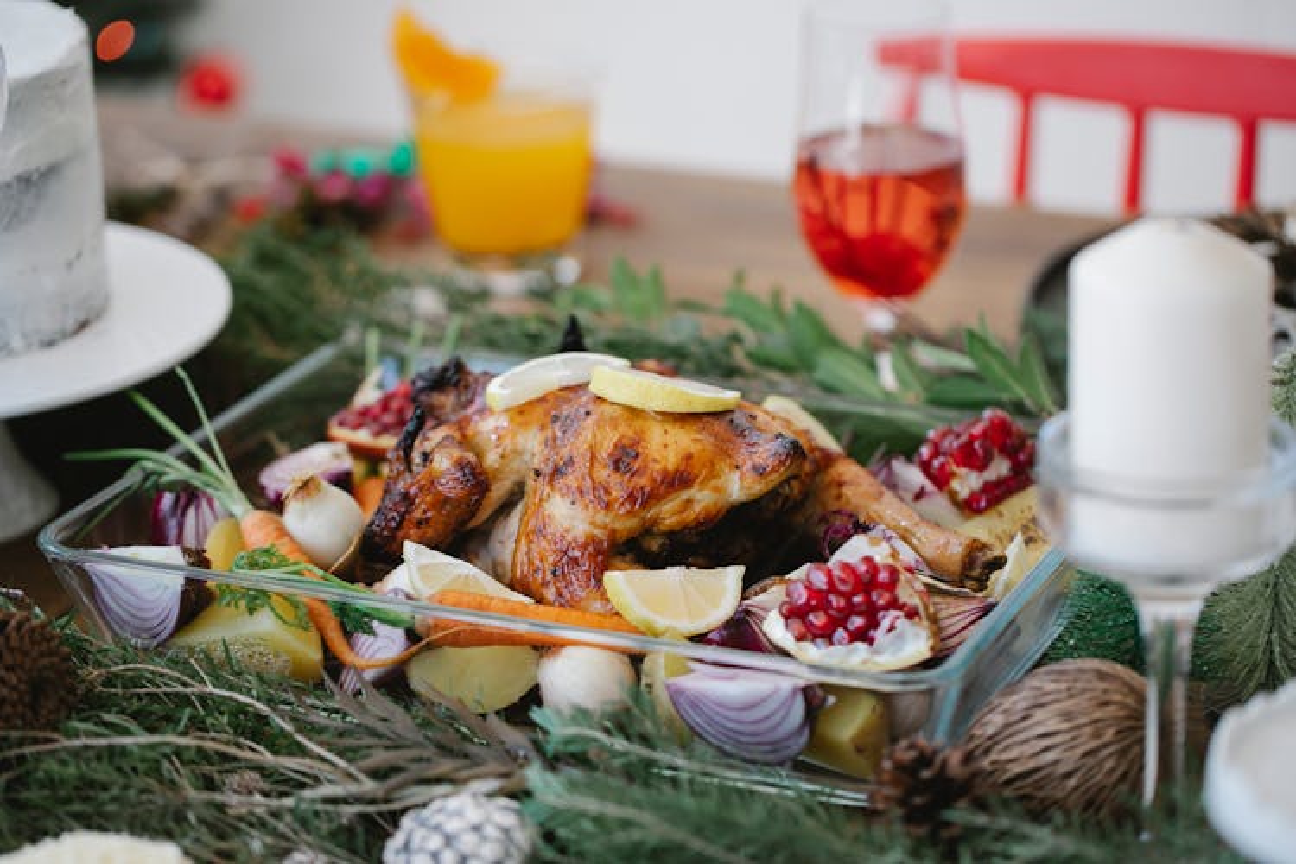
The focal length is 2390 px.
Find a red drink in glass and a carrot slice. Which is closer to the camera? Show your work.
Red drink in glass: pixel (880, 206), depth ~ 108.9 cm
Carrot slice: pixel (519, 612), depth ~ 79.3 cm
Compare the depths: 79.3 < 108.9
Answer: carrot slice
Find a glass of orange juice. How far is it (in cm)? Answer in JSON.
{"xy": [508, 173], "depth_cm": 129.5}
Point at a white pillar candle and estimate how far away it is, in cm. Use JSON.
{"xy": [1165, 379], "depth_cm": 62.9}
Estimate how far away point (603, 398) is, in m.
0.837
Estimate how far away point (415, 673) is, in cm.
78.9
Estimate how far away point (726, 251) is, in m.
1.327
